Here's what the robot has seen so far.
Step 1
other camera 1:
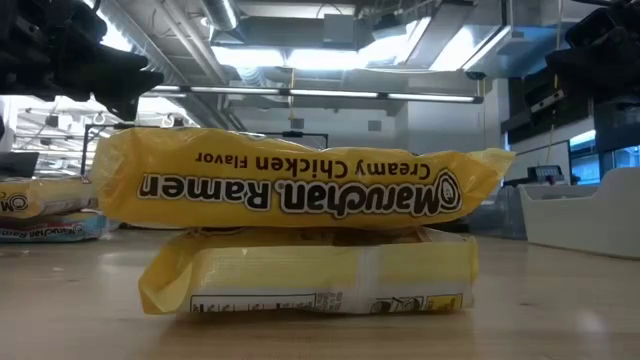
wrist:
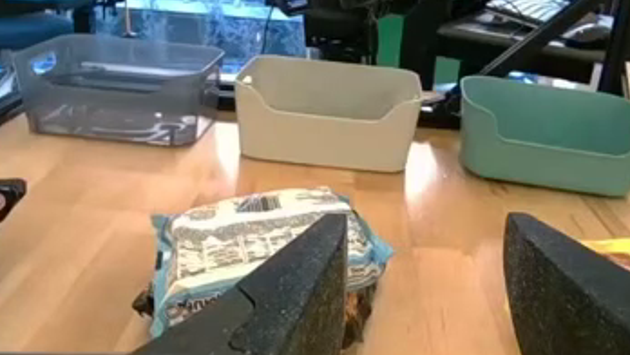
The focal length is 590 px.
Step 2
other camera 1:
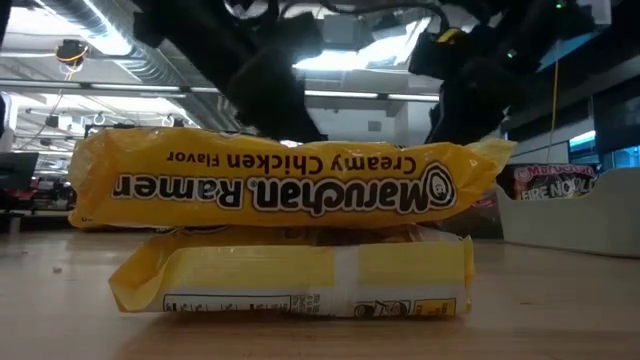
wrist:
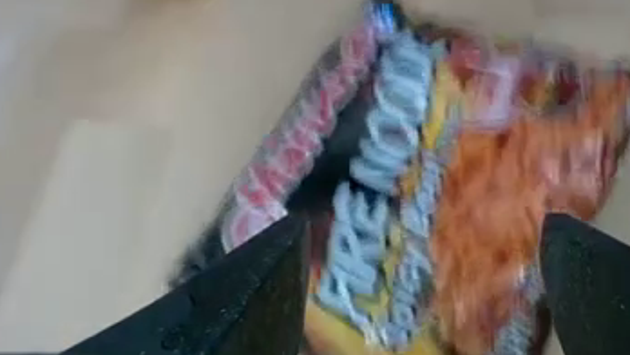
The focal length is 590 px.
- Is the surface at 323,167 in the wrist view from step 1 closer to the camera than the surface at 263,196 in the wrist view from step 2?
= No
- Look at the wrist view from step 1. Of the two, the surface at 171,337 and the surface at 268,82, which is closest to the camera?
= surface at 171,337
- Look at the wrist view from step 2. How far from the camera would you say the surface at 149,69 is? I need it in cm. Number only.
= 26.0
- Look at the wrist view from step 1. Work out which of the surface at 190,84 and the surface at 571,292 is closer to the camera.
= surface at 571,292
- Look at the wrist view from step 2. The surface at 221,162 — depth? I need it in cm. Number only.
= 23.3
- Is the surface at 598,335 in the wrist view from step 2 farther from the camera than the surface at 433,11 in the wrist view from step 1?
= No
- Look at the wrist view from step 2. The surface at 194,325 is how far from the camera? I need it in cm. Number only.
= 6.7
